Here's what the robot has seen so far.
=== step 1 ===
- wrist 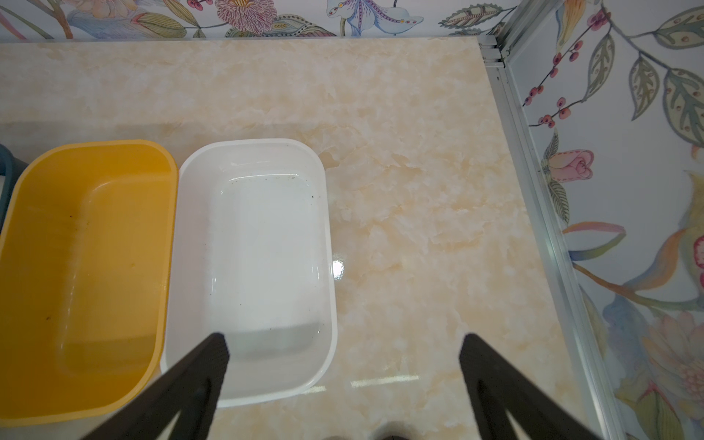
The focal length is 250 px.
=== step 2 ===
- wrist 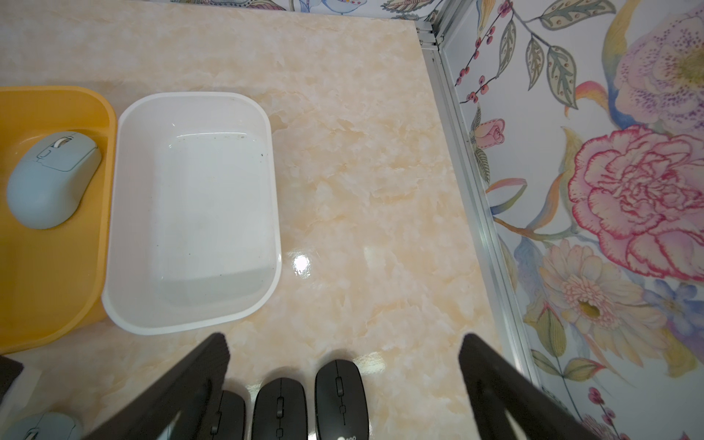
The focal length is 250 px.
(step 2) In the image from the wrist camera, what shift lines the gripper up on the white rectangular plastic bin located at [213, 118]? Translate 178 millimeters to the left and 45 millimeters up.
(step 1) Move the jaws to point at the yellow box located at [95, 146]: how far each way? Move the gripper 277 millimeters to the left and 26 millimeters up.
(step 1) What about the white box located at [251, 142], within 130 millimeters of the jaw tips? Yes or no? no
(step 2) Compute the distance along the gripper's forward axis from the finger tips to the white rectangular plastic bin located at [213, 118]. About 281 millimeters, forward only.
